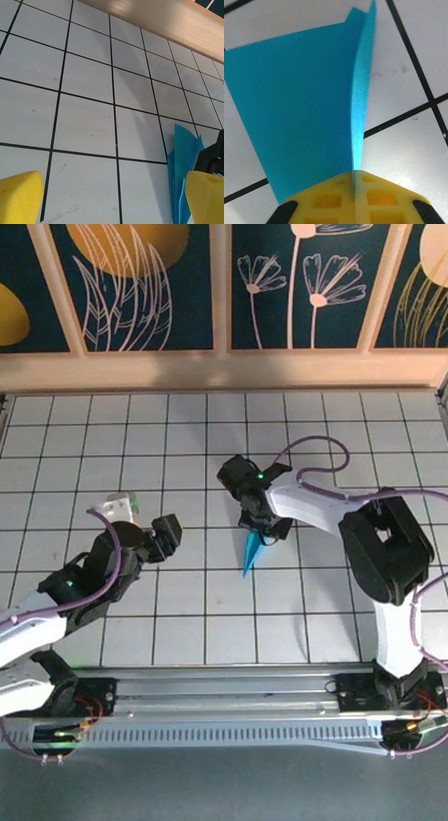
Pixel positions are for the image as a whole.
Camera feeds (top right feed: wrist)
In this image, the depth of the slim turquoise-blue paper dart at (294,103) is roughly 0.11m.
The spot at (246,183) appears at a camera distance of 0.12m.
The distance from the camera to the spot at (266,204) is 0.12m.
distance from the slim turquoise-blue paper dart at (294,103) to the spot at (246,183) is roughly 0.06m
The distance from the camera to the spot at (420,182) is 0.11m.
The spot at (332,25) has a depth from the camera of 0.11m.
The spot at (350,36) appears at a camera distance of 0.10m.
